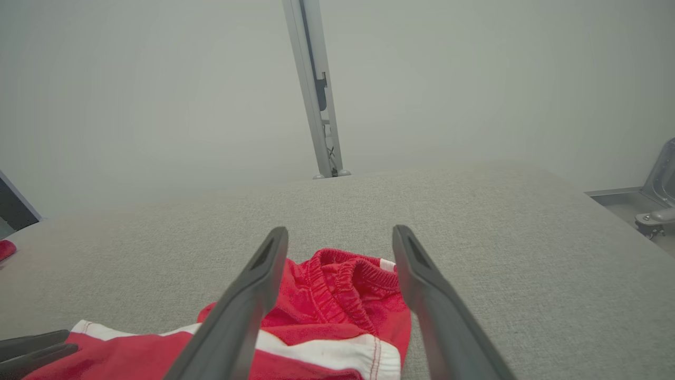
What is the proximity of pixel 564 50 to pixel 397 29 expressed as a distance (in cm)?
39.5

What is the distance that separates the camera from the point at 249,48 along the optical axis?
591mm

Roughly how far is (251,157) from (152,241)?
16.91 inches

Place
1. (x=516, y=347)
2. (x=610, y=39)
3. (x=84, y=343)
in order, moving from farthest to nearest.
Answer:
(x=610, y=39)
(x=84, y=343)
(x=516, y=347)

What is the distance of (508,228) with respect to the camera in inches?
11.35

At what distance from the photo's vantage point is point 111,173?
0.760 metres

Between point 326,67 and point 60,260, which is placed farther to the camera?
point 326,67

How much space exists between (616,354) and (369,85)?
632mm

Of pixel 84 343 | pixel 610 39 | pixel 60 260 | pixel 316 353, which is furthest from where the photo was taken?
pixel 610 39

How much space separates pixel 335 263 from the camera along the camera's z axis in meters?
0.234

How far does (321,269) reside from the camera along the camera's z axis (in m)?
0.219

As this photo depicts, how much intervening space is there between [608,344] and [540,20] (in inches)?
26.94

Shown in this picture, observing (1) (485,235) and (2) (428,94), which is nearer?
(1) (485,235)

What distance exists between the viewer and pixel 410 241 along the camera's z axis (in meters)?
0.095

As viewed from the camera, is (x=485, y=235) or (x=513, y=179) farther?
(x=513, y=179)

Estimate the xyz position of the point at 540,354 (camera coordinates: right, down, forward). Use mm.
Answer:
(145, 101, 179)

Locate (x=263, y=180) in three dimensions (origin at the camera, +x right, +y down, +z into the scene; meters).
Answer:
(-0.218, -0.095, 0.775)

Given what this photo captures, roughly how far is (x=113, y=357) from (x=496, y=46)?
0.816m

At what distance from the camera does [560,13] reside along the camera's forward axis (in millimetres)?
535

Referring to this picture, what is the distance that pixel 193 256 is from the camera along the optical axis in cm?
31.3

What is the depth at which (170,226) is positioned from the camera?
1.260ft

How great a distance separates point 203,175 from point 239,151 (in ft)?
0.468

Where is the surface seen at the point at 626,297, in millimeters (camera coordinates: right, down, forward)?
(241, 71, 203)
